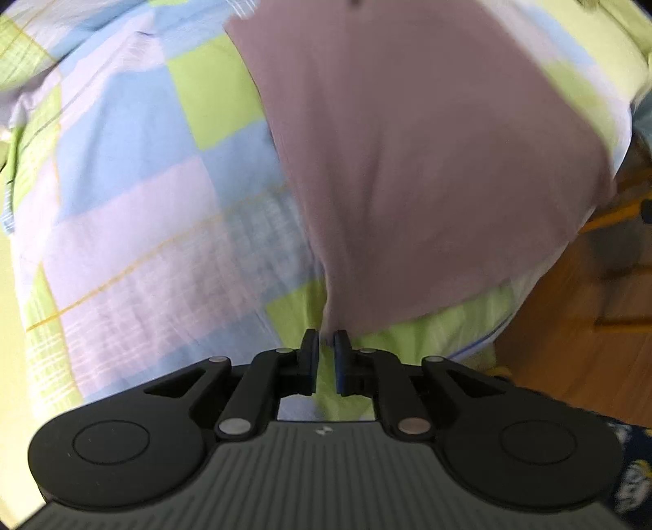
> Estimate the distance between the camera and point [259, 59].
A) 22.3 cm B) 79.7 cm C) 42.2 cm D) 11.8 cm
A
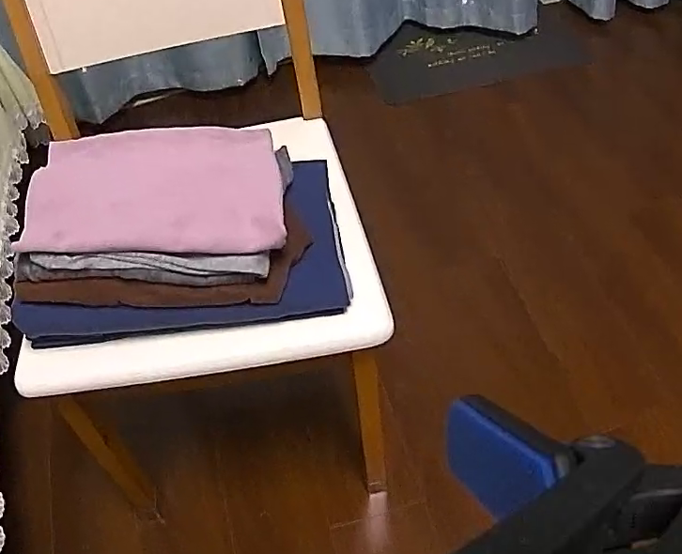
> Estimate the distance between the camera and point [102, 100].
A) 163.7 cm B) 40.3 cm C) 64.3 cm D) 102.6 cm
A
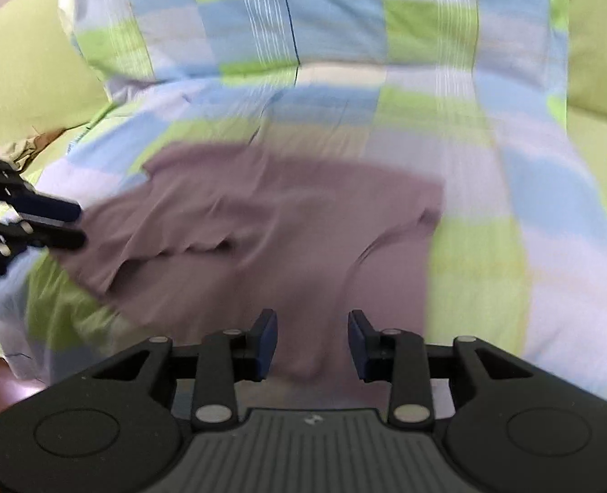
> Estimate the distance between the camera and point [230, 135].
A) 76.3 cm B) 25.1 cm C) 43.8 cm
C
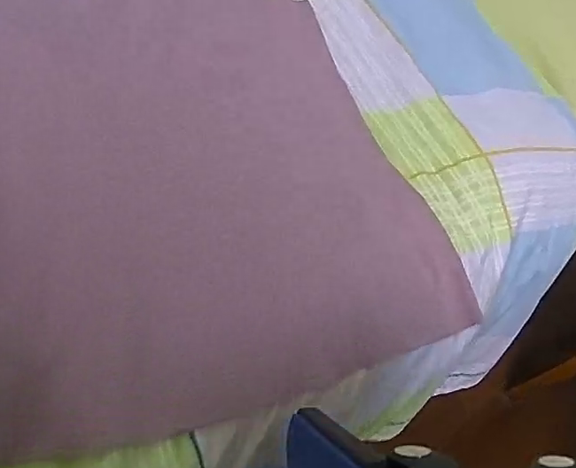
> Estimate the distance between the camera and point [144, 397].
A) 38.7 cm B) 20.3 cm
A
